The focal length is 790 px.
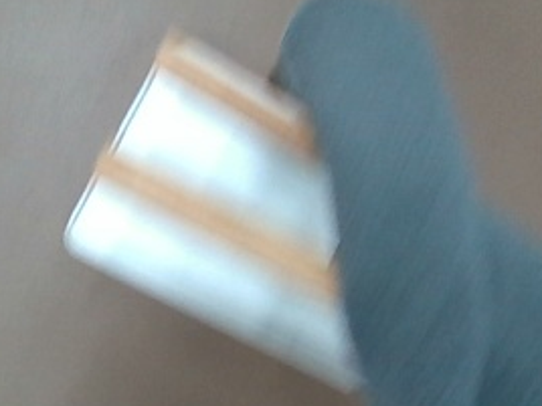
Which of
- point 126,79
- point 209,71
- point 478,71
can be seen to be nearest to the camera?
point 209,71

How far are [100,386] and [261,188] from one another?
0.116 metres

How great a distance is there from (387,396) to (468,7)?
22.6cm

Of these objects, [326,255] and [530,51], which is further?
[530,51]

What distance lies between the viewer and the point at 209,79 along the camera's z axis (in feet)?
0.855

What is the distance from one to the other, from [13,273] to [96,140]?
2.69 inches

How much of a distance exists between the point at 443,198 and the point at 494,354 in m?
0.052

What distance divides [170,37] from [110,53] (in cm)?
2.8

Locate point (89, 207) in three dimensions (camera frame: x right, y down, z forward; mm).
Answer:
(-79, 2, 353)

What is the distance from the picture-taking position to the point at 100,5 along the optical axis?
0.352m

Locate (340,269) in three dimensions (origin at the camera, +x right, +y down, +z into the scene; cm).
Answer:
(2.2, 2.1, 24.4)

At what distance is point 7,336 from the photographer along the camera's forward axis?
0.347 m

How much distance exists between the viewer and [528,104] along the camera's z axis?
0.398 m

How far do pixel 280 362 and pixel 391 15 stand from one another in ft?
0.568

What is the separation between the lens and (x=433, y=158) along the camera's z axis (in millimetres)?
247

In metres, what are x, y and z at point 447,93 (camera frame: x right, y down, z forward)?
(0.088, -0.054, 0.388)

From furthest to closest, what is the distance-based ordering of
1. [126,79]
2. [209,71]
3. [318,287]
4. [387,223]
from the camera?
[126,79]
[318,287]
[209,71]
[387,223]

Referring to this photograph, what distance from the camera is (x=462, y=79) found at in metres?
0.390

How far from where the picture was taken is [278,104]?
0.880 feet

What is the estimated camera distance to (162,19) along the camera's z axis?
0.357 meters

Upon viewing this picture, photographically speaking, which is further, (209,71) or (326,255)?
(326,255)

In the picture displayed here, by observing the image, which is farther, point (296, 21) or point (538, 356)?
point (296, 21)

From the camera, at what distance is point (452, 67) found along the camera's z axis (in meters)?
0.388
